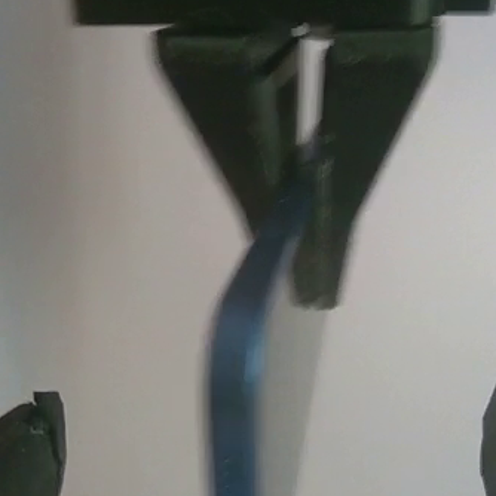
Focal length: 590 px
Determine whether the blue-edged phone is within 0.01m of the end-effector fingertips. no
